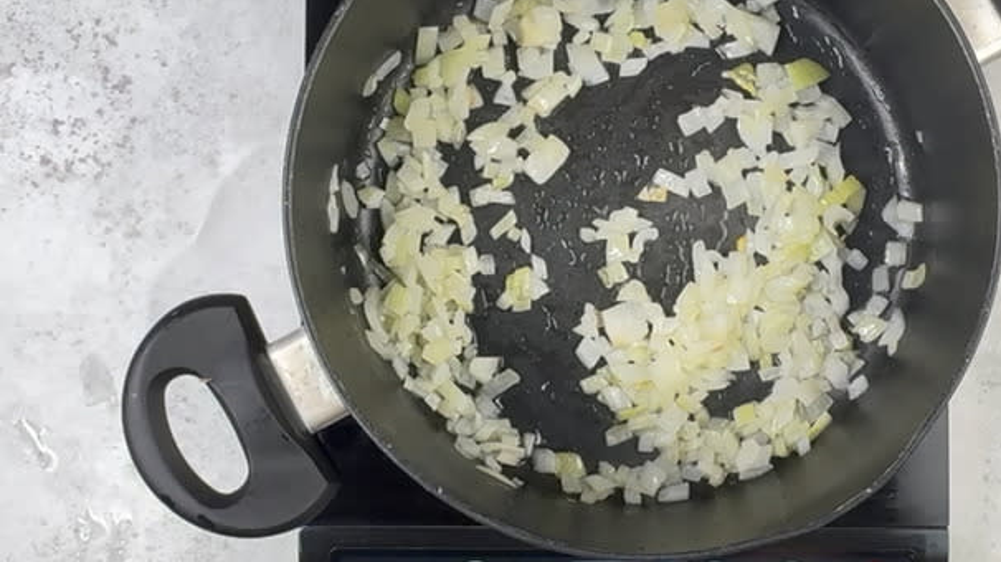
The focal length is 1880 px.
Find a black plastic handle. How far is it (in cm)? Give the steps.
Location: (246, 407)
Edges: (167, 313), (279, 531)
Span in pixels = sqrt((279 - 167)^2 + (531 - 313)^2) = 245 px
Physical span ≈ 8.6 cm
Distance from the camera = focal length * physical span / span in pixels = 1880 * 8.6 / 245 = 66.0 cm
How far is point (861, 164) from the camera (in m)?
0.767
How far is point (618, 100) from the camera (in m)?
0.756
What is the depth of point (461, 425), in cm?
73.8
